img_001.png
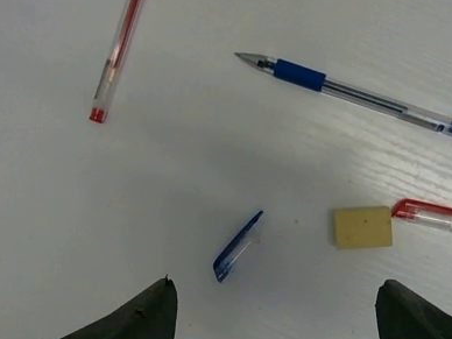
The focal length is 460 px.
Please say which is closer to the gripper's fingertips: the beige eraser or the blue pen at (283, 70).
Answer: the beige eraser
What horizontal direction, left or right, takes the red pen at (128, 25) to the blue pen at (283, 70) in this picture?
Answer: right
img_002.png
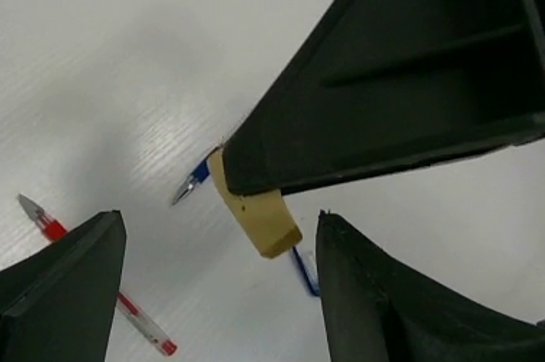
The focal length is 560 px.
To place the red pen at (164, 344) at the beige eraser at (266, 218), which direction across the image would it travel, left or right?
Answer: right
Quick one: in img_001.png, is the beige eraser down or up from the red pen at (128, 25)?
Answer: down
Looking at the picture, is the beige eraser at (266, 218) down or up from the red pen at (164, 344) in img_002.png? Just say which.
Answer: up
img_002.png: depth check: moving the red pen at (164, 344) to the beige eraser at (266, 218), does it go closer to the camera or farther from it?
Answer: closer
